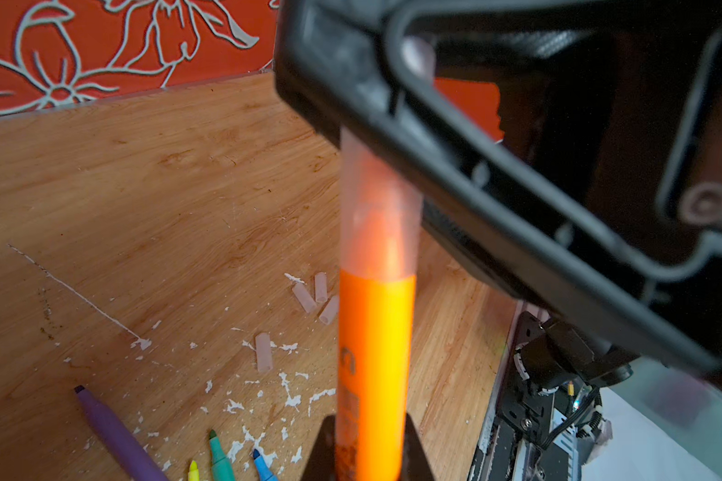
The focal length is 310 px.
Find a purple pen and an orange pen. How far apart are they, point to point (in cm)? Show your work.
Purple pen: pixel (105, 424), depth ≈ 25.4 cm
Orange pen: pixel (366, 456), depth ≈ 6.5 cm
Gap across the image ≈ 22.8 cm
Depth gap = 25.4 - 6.5 = 18.9 cm
Straight-line distance = √(gap across the image² + depth gap²) = √(22.8² + 18.9²) = 29.6 cm
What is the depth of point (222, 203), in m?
0.448
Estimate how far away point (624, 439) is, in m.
0.439
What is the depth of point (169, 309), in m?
0.334
